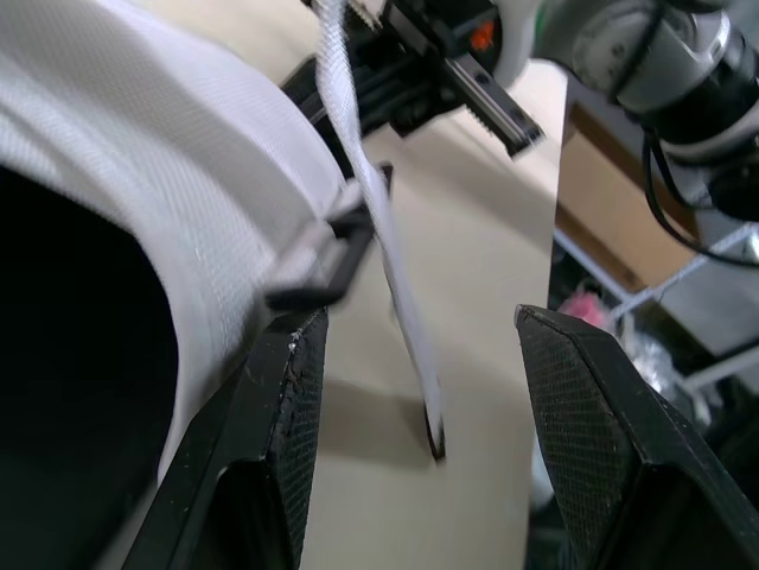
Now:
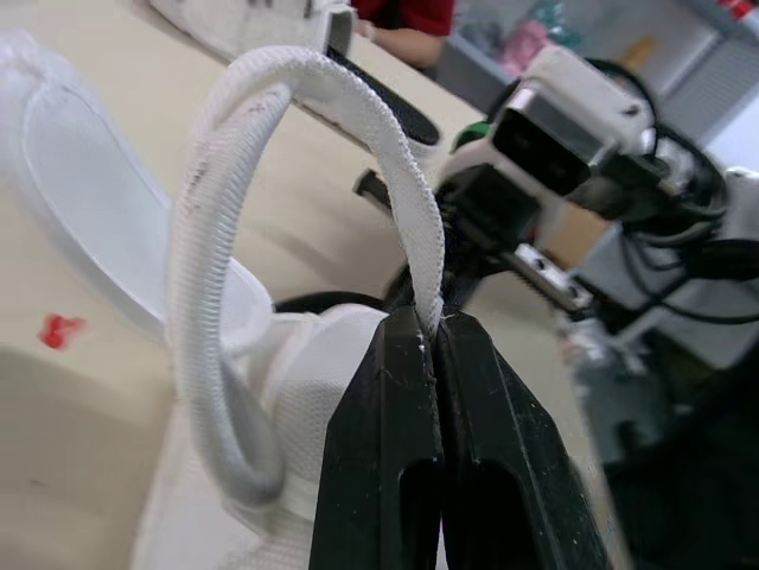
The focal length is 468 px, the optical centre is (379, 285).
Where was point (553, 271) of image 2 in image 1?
[505, 95]
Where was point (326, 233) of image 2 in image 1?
hidden
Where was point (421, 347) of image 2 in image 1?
on the gripper
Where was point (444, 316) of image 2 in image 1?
on the gripper
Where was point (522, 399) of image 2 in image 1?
on the gripper
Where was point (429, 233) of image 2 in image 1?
moved
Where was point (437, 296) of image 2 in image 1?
moved
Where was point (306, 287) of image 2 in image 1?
hidden
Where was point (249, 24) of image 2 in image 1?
out of view
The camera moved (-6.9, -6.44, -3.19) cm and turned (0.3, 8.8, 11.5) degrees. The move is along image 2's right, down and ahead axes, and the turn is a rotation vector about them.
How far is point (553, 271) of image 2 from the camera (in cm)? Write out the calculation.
In image 1: (505, 95)
Lens distortion: small
Corrected for the turn = (505, 95) rotated by (-0.3, -8.8, -11.5) degrees = (392, 88)
Disparity in y = 88 − 271 = -183 px
Pixels from centre = 88 − 285 = -197 px
Depth = (focal length × move down − pixels from centre × move ahead) / disparity = (468 × (-6.44) − (-197) × (-3.19)) / (-183) = (-3013.92 − 628.43) / (-183) = -3642.35 / (-183) = 19.9 cm
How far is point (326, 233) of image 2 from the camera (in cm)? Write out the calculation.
In image 1: hidden, so can't triangulate
Estimated depth ≈ 26.2 cm
